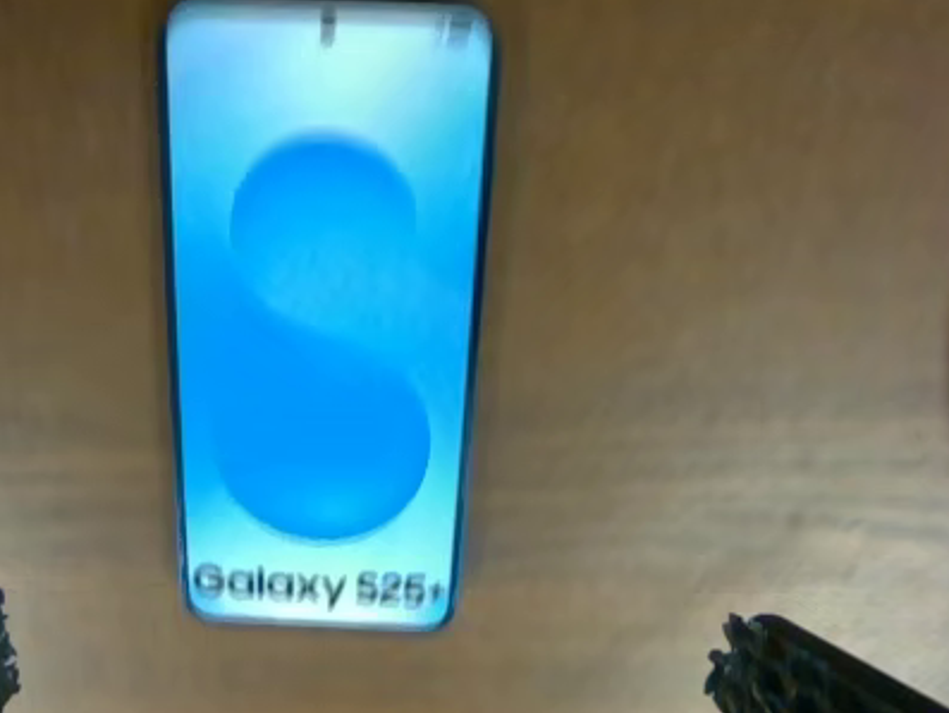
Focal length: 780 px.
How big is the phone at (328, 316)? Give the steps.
True span ≈ 15.8 cm
Opposite edges: (328, 1), (328, 625)
Apparent span = 625 - 1 = 624 px
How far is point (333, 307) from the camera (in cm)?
18.9
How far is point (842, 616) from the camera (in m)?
0.223
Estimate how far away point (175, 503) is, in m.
0.214
